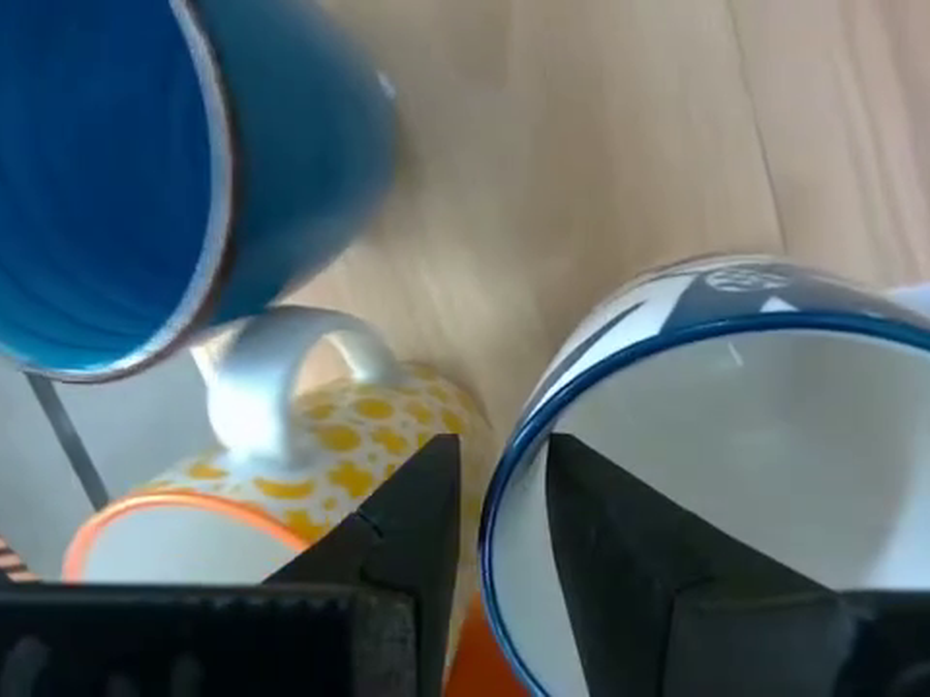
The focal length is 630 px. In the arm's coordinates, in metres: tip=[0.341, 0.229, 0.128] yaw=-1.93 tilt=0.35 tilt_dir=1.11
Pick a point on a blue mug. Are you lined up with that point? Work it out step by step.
Blue mug: pixel (124, 151)
Where the gripper would land: (589, 330)
Offset right in the picture ≈ -0.105 m
Offset up in the picture ≈ 0.052 m
Picture right, in the arm's axes = (cos(yaw), sin(yaw)) = (cos(-1.93), sin(-1.93)) = (-0.352, -0.936)
Picture up, in the arm's axes = (-sin(yaw), cos(yaw)) = (0.936, -0.352)
Move = offset right · picture right + offset up · picture up = -0.105 · (-0.352, -0.936) + 0.052 · (0.936, -0.352) = (0.086, 0.080) m
Target = tip + move = (0.341, 0.229) + (0.086, 0.080) = (0.427, 0.309) m
Length of the move = √(0.086² + 0.080²) = 0.117 m
Lined up (within 0.02 m)? 0.117 ≥ 0.02, so no
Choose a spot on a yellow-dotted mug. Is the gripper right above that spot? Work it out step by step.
Yellow-dotted mug: pixel (223, 519)
Where the gripper would land: (589, 330)
Offset right in the picture ≈ -0.048 m
Offset up in the picture ≈ -0.012 m
Picture right, in the arm's axes = (cos(yaw), sin(yaw)) = (cos(-1.93), sin(-1.93)) = (-0.352, -0.936)
Picture up, in the arm's axes = (-sin(yaw), cos(yaw)) = (0.936, -0.352)
Move = offset right · picture right + offset up · picture up = -0.048 · (-0.352, -0.936) + (-0.012) · (0.936, -0.352) = (0.006, 0.049) m
Target = tip + move = (0.341, 0.229) + (0.006, 0.049) = (0.347, 0.278) m
Length of the move = √(0.006² + 0.049²) = 0.049 m
Lined up (within 0.02 m)? 0.049 ≥ 0.02, so no
